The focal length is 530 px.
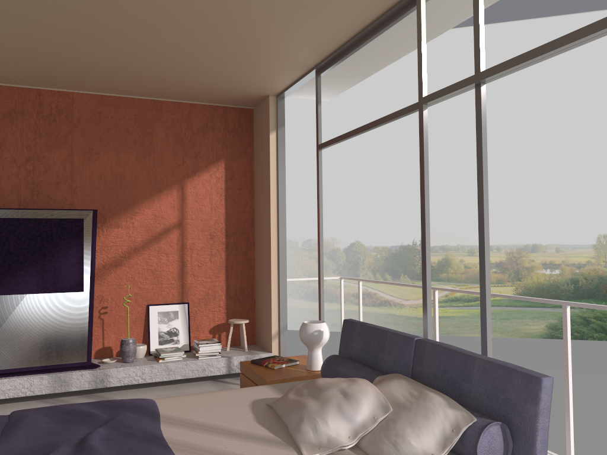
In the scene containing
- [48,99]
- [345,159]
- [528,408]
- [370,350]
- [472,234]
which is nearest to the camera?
[528,408]

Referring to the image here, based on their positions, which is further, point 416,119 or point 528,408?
point 416,119

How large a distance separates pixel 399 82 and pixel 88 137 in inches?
734

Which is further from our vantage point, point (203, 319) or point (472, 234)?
point (472, 234)

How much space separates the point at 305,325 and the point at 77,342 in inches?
105

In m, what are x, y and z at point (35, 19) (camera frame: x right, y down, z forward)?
(-1.98, -1.54, 3.89)

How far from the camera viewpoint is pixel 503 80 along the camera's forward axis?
69.6 feet

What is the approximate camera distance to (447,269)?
70.9ft

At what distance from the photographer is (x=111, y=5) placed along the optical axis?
3671 mm

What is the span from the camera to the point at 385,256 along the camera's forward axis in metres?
22.4

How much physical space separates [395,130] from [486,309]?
20167mm

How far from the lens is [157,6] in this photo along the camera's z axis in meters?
3.71

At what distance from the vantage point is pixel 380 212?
2247 centimetres

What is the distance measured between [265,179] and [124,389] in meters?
2.70

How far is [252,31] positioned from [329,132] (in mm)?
19290

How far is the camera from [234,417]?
2749 millimetres

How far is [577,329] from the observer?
20209 millimetres

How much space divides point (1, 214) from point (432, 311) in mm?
19002

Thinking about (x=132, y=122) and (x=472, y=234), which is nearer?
(x=132, y=122)

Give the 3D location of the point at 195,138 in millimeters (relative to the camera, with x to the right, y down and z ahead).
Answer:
(-1266, -1037, 6153)

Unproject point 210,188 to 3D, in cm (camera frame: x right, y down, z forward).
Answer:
(-109, -46, 620)

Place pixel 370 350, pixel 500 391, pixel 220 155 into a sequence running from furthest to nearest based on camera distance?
pixel 220 155
pixel 370 350
pixel 500 391

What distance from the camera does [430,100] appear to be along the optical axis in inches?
133
